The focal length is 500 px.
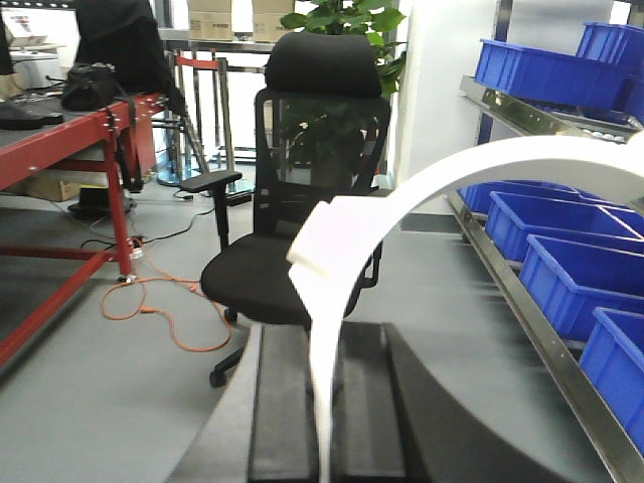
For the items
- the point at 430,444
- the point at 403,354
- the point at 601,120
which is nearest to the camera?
the point at 430,444

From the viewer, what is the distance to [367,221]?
0.120 metres

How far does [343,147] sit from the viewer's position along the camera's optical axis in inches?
71.52

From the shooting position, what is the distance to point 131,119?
2.243m

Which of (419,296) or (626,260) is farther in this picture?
(419,296)

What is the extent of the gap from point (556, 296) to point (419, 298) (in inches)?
37.15

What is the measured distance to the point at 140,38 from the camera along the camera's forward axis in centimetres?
227.5

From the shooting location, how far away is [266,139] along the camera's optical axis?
181.9cm

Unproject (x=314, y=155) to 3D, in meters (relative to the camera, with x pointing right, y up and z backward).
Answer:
(-0.039, 0.261, -1.833)

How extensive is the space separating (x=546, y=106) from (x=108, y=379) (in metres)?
1.944

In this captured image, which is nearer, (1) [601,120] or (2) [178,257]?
(1) [601,120]

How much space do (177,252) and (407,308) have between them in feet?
4.154

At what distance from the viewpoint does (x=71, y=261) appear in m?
2.530

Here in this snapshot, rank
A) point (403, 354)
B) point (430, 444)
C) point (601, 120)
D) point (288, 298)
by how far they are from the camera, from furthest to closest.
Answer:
point (601, 120)
point (288, 298)
point (403, 354)
point (430, 444)

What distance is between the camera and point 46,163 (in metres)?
1.639

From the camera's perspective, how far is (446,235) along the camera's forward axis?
298.4 centimetres

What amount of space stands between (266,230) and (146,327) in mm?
650

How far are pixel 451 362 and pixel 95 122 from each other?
1.666 metres

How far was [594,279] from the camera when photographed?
162.7 cm

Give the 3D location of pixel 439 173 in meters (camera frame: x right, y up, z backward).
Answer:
(0.027, 0.013, -0.120)

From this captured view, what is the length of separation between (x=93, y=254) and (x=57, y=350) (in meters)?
0.549

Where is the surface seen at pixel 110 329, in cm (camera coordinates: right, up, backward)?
(-87.4, -42.0, -203.7)

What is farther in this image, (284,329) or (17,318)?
(17,318)
